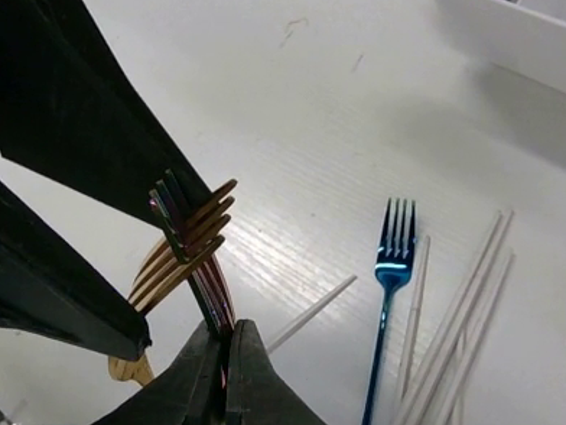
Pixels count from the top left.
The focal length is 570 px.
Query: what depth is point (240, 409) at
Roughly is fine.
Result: In camera coordinates, point (240, 409) has a depth of 84 mm.
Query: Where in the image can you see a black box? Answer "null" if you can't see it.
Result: null
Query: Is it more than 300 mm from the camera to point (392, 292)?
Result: Yes
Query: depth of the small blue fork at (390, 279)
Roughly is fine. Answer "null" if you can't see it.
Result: In this image, the depth of the small blue fork at (390, 279) is roughly 376 mm.
